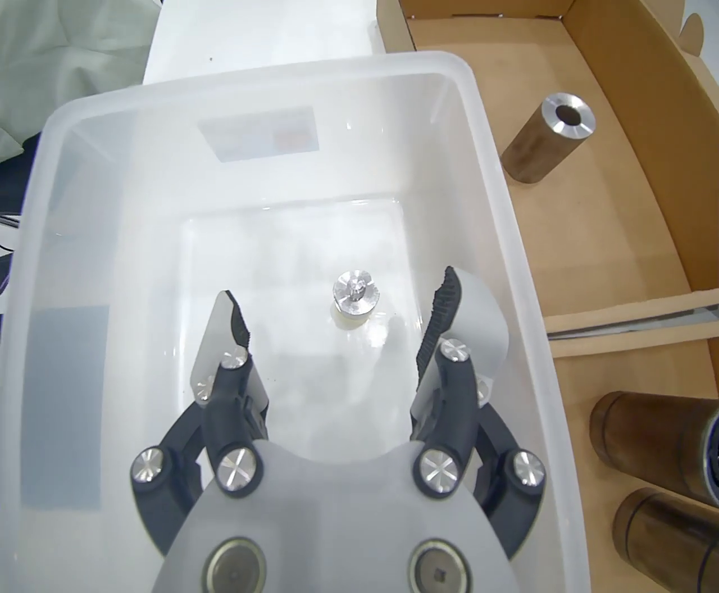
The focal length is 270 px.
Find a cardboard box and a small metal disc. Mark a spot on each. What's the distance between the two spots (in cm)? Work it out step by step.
Cardboard box: at (622, 225), depth ≈ 19.7 cm
Small metal disc: at (355, 293), depth ≈ 13.6 cm
Gap across the image ≈ 21.8 cm
Depth gap = 19.7 - 13.6 = 6.1 cm
Total distance = sqrt(gap across the image^2 + depth gap^2) = sqrt(21.8^2 + 6.1^2) = 22.6 cm
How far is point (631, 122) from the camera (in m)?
0.21
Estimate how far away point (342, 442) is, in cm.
16.9
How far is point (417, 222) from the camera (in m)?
0.19
